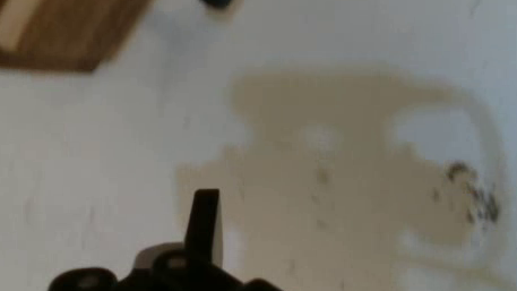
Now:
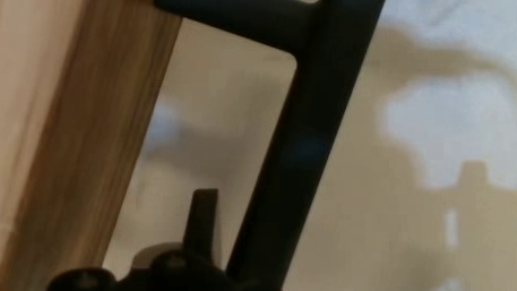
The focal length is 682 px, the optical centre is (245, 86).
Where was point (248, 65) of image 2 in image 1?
out of view
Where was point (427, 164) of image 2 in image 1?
out of view
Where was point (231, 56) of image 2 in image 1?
out of view
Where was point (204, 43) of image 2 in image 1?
out of view
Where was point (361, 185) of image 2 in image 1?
out of view
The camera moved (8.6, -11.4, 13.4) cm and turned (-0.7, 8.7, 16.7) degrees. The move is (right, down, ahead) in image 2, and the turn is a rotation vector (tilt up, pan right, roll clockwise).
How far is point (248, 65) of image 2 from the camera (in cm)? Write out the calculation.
In image 1: out of view, so can't triangulate
Depth ≈ 24.1 cm
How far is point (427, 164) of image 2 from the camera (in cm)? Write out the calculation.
In image 1: out of view, so can't triangulate
Depth ≈ 23.7 cm
